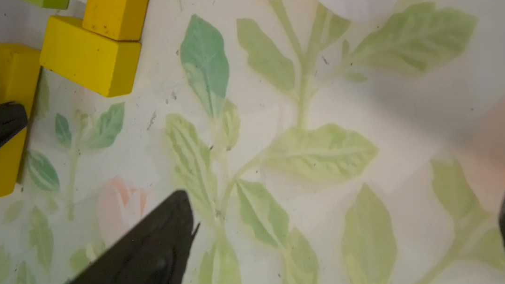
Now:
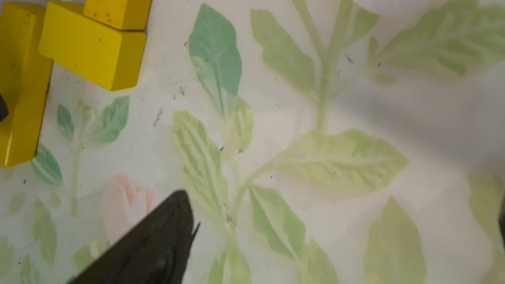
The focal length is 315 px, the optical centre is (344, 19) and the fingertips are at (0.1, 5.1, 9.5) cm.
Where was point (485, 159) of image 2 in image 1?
[445, 144]
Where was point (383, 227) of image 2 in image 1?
[358, 212]
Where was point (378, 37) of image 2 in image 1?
[350, 40]
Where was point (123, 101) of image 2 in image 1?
[119, 108]
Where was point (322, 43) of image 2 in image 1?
[301, 47]
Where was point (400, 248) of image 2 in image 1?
[373, 230]
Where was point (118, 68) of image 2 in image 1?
[114, 75]
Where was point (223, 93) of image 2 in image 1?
[212, 96]
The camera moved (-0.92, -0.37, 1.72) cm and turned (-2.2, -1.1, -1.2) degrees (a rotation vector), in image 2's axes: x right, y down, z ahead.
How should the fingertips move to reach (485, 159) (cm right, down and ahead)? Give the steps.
Same point in image 1: (445, 144)
Lens distortion: small
Without the rotation = (445, 144) rotated by (2.2, 1.1, 1.2) degrees = (448, 133)
Parallax in x = 448 - 485 = -37 px
Pixels from centre = 448 - 344 = 104 px
Depth = (focal length * move right - pixels from centre * move ahead) / parallax = (315 * (-0.92) - 104 * 1.72) / (-37) = (-289.8 - 178.88) / (-37) = -468.68 / (-37) = 12.7 cm
Right of the camera ~ 5.7 cm
Down from the camera ~ 5.2 cm
From the fingertips = (right, down, depth) - fingertips = (5.7, 5.2, 12.7) - (0.1, 5.1, 9.5) = (5.6, 0.1, 3.2) cm
If I closed now, would that point be between the fingertips? no
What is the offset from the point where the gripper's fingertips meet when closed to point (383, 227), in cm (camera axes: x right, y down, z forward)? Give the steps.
Same point in image 1: (358, 212)
Lens distortion: small
Without the rotation = (358, 212) rotated by (2.2, 1.1, 1.2) degrees = (360, 196)
Parallax in y = 196 - 227 = -31 px
Pixels from centre = 196 - 19 = 177 px
Depth = (focal length * move down - pixels from centre * move ahead) / parallax = (315 * (-0.37) - 177 * 1.72) / (-31) = (-116.55 - 304.44) / (-31) = -420.99 / (-31) = 13.6 cm
Right of the camera ~ 1.7 cm
Down from the camera ~ 8.3 cm
From the fingertips = (right, down, depth) - fingertips = (1.7, 8.3, 13.6) - (0.1, 5.1, 9.5) = (1.6, 3.2, 4.1) cm
If I closed now, would that point be between the fingertips? no
